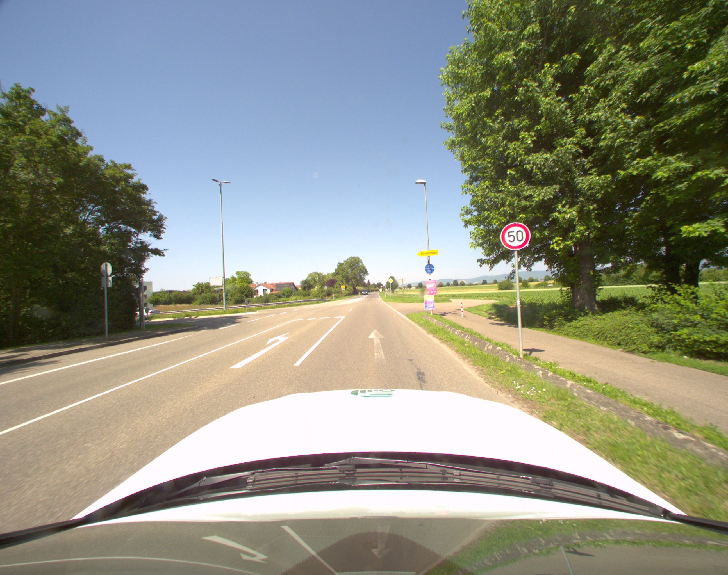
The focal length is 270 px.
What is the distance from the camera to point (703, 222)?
21.1 feet

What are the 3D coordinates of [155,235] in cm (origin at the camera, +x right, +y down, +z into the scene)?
(-1520, -356, 1940)

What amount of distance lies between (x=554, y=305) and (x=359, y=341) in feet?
29.6

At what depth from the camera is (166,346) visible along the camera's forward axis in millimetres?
9566

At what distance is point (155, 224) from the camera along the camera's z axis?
18.7 m

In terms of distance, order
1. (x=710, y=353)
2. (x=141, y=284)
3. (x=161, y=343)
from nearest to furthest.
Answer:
(x=710, y=353)
(x=161, y=343)
(x=141, y=284)

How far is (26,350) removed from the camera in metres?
9.81

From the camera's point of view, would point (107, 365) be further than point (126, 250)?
No

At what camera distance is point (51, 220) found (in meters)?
12.3

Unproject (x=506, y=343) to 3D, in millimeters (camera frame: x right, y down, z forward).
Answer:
(3909, 1616, 7737)

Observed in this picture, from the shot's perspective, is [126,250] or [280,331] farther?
[126,250]

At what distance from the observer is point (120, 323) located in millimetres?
14973

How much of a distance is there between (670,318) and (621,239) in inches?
178

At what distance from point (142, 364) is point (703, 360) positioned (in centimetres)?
1257

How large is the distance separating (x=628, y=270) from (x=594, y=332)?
22.6 ft

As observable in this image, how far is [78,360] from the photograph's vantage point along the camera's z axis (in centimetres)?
796

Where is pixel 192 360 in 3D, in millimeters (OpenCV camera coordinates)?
(-4282, 1785, 6612)

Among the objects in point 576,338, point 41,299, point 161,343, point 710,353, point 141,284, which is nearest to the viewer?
point 710,353

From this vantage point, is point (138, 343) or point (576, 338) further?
point (138, 343)

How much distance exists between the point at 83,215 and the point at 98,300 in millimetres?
5768

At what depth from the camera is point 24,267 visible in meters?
10.7

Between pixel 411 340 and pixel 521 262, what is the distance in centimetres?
648

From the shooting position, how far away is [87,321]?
13.3 metres
